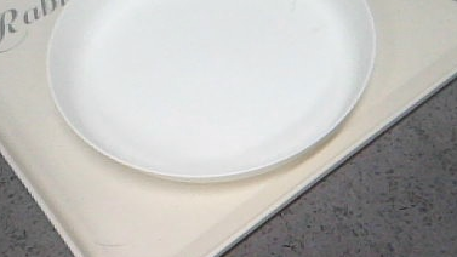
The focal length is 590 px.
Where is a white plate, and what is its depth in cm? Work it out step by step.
Position in the image: (216, 50)
Edge pixels: (49, 55), (373, 55)
Size in pixels = 373 - 49 = 324 px
Physical size: about 18.1 cm
Depth = focal length * physical size / size in pixels = 590 * 18.1 / 324 = 33.0 cm
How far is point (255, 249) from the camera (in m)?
0.289
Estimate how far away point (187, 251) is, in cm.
28.9
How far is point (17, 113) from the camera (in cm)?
34.1
